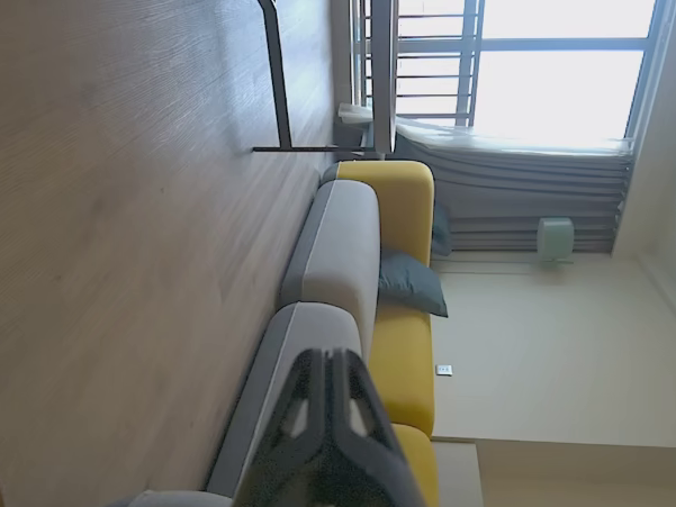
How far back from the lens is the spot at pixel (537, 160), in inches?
around 140.7 inches
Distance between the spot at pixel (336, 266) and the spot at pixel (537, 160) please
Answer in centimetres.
around 204.0 centimetres
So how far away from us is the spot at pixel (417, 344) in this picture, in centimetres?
around 256.3 centimetres
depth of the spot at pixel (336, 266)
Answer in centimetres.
around 212.7 centimetres
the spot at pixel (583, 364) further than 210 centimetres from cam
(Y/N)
Y
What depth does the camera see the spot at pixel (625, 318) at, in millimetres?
around 3175 millimetres
